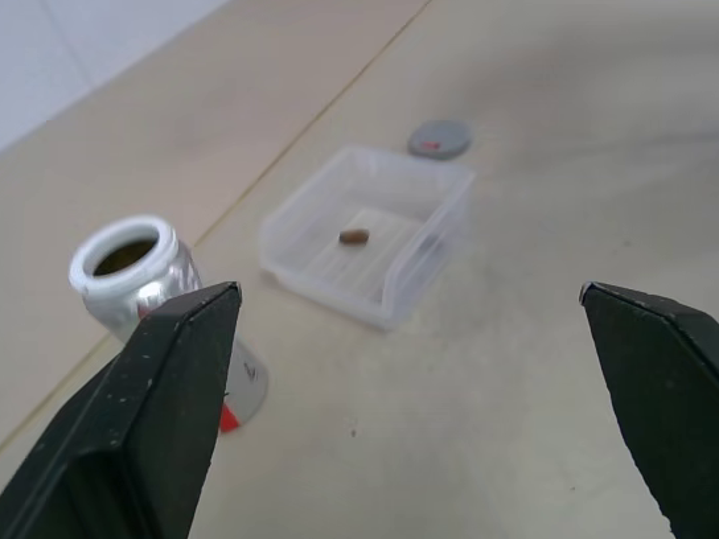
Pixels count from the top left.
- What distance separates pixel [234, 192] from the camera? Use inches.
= 16.3
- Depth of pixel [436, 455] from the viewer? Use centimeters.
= 22.9
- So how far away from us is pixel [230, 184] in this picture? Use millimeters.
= 424
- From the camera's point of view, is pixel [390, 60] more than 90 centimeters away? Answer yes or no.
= No
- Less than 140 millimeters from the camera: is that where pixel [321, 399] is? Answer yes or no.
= No
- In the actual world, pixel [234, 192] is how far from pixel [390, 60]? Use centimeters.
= 23.7
